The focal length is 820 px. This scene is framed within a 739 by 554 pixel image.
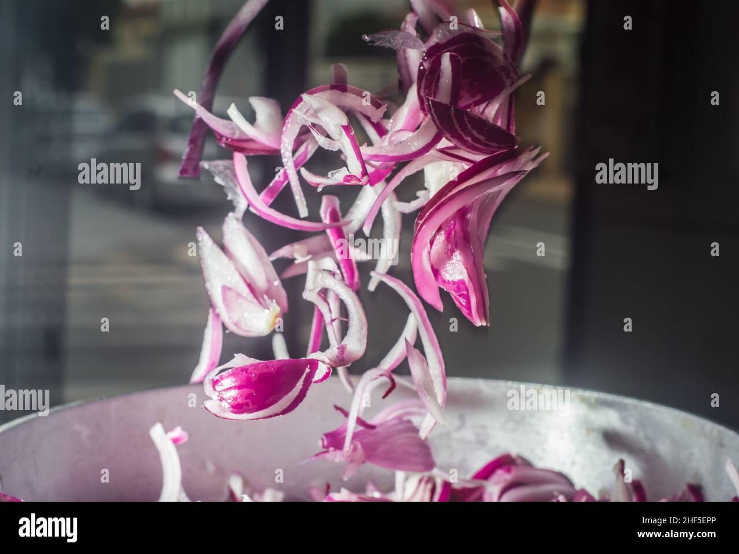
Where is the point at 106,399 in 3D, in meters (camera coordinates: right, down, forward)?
(-0.22, 0.10, 0.68)

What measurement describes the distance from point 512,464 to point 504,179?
0.94 ft

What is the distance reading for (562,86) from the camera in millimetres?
2300

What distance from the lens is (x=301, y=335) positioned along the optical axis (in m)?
2.26

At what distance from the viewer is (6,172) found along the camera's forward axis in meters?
1.41

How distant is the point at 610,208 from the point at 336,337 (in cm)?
182

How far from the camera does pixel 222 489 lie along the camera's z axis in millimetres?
729

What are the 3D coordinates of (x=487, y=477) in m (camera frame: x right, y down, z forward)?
(0.10, 0.17, 0.71)

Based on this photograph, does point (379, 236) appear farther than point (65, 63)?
Yes

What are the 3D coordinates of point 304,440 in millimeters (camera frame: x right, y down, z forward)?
(-59, 148, 742)

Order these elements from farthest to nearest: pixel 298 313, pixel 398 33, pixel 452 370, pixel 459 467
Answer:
1. pixel 452 370
2. pixel 298 313
3. pixel 459 467
4. pixel 398 33

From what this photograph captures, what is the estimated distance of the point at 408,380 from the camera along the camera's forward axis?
69 centimetres

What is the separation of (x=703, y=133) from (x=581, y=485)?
1563mm

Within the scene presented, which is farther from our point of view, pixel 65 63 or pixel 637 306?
pixel 637 306

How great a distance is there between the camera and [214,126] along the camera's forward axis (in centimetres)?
60

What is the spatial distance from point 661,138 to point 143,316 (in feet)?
6.14

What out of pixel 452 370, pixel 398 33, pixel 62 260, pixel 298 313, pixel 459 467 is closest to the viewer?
pixel 398 33

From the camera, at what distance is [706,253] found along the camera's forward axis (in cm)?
206

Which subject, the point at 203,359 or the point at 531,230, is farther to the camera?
the point at 531,230

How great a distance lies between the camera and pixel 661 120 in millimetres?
2121

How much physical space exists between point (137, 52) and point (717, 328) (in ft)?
5.25

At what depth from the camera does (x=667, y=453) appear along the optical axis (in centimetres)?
70

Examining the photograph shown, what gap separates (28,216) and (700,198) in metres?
1.59
